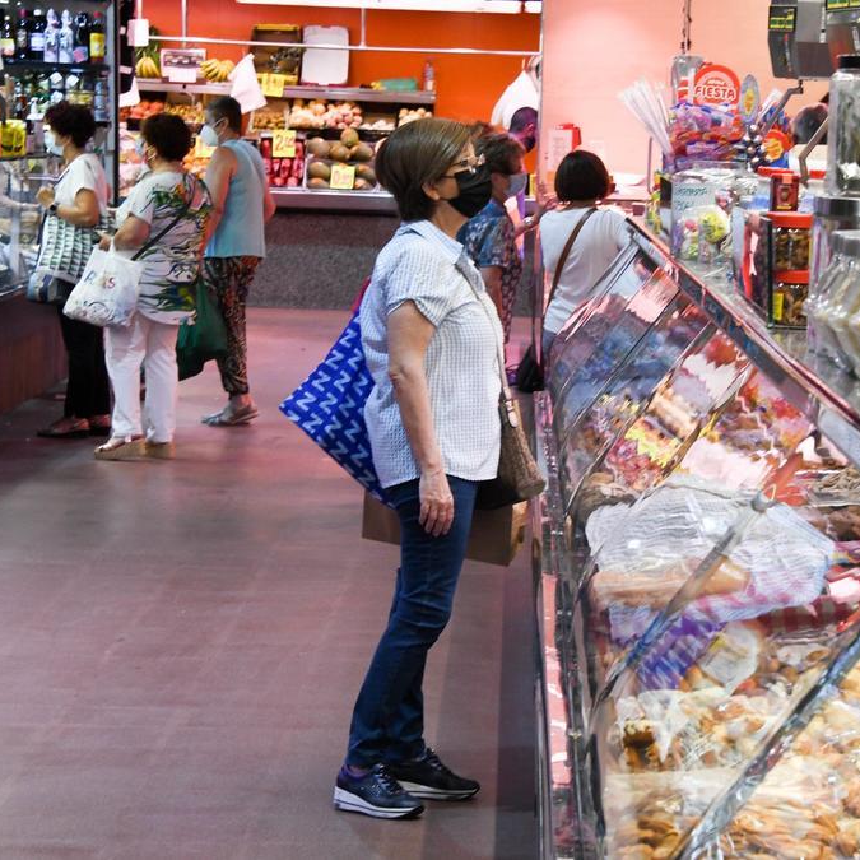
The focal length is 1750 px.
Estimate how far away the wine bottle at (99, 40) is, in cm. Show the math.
Edge pixels: (98, 13), (97, 62)
True size ≈ 33.1 cm
Size in pixels = √((98 − 97)² + (62 − 13)²) = 49 px
Distance = focal length × true size ÷ size in pixels = 1750 × 33.1 ÷ 49 = 1182.1 cm
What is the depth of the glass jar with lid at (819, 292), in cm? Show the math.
Edge pixels: (826, 228), (818, 355)
True size ≈ 20.1 cm
Size in pixels = √((826 − 818)² + (355 − 228)²) = 127 px
Distance = focal length × true size ÷ size in pixels = 1750 × 20.1 ÷ 127 = 277.0 cm
